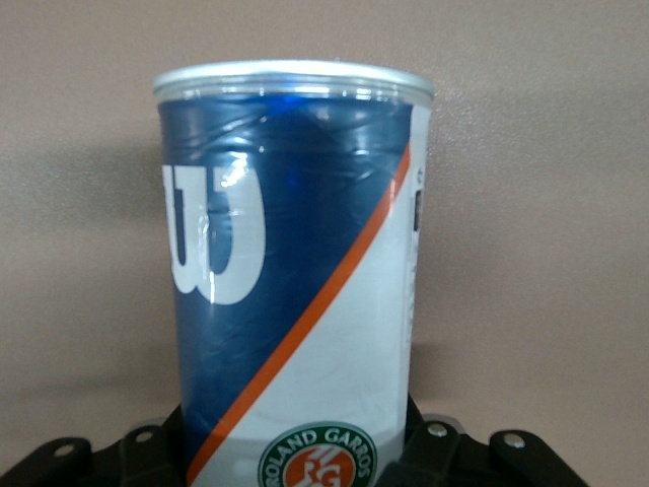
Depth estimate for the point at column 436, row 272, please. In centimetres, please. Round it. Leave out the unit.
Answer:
16
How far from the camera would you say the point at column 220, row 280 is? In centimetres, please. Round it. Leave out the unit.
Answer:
9
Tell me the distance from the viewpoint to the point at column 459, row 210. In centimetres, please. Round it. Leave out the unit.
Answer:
15
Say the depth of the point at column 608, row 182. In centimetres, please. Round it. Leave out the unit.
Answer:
15
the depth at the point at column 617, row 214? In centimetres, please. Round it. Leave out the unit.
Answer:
15
